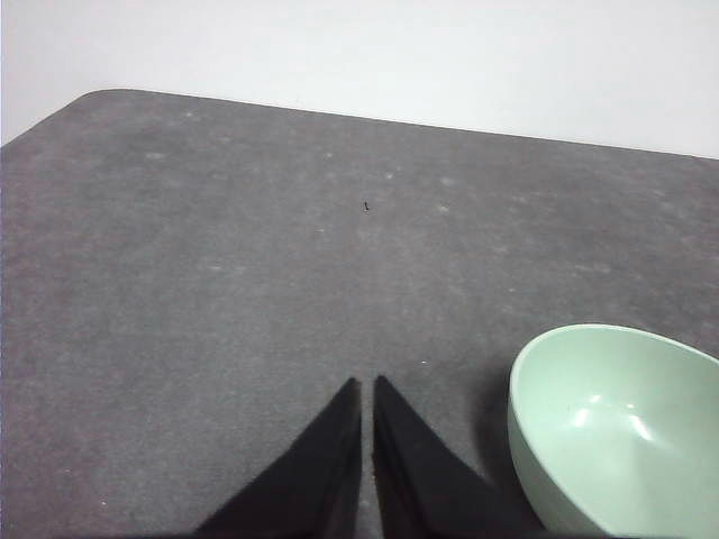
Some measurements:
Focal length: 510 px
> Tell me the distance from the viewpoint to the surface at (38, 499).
Maybe 0.209 m.
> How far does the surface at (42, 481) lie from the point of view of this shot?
Somewhere near 0.216 m.
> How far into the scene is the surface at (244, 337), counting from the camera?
Its depth is about 0.307 m.
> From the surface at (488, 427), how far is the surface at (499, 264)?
Approximately 0.178 m.
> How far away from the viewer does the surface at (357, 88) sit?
The depth is 0.696 m.
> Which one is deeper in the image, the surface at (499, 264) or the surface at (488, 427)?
Looks like the surface at (499, 264).
